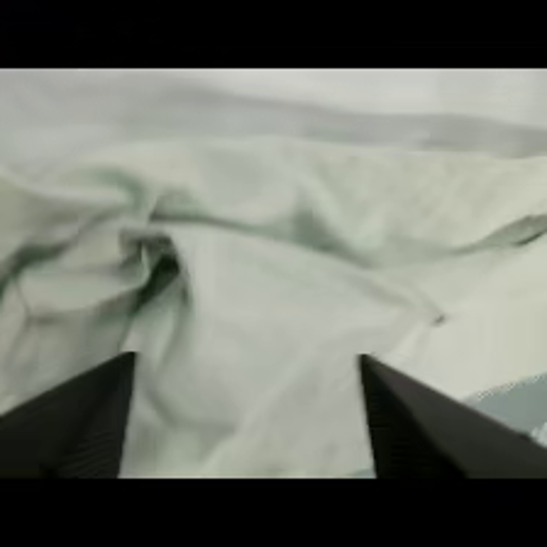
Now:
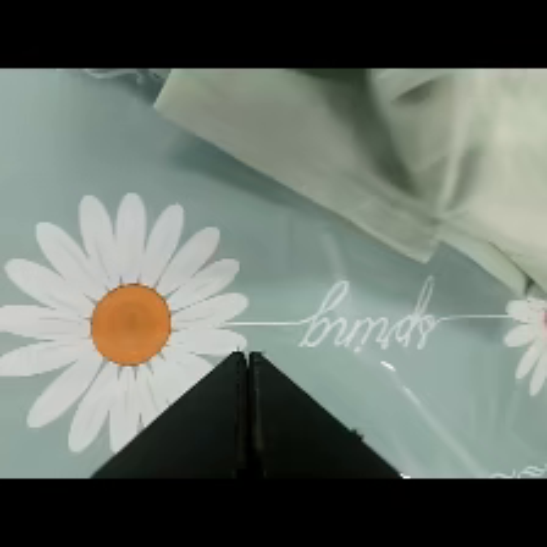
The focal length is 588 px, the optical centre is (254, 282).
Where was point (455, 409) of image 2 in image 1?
out of view
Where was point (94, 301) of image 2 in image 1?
out of view
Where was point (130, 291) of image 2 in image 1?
out of view
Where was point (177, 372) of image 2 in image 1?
out of view
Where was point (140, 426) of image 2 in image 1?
out of view
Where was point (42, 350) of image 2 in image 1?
out of view
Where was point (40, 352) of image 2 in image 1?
out of view
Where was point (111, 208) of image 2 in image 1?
out of view
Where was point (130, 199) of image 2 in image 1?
out of view
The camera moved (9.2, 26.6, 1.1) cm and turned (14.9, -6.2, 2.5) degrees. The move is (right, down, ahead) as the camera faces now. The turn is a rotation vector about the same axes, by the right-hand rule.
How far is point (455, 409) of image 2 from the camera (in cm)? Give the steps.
In image 1: out of view, so can't triangulate
Depth by eye ≈ 37.9 cm
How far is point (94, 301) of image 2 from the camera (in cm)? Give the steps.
In image 1: out of view, so can't triangulate
Depth by eye ≈ 26.2 cm
